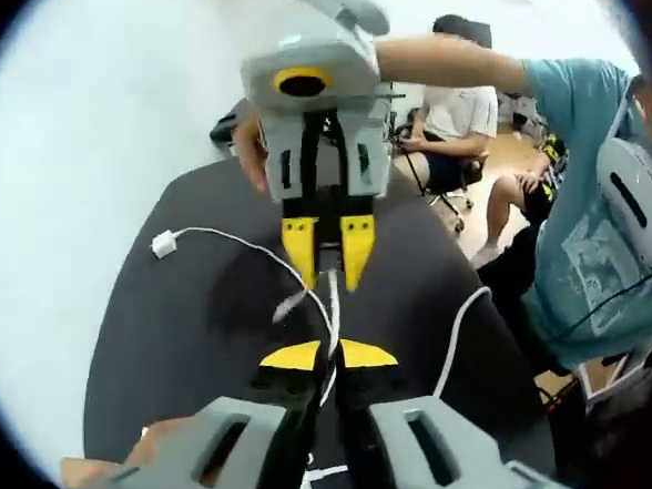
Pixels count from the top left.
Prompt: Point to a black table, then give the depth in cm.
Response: (x=164, y=347), 26cm

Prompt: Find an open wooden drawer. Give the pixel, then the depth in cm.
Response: I'd need a view that shows the open wooden drawer, and this one doesn't.

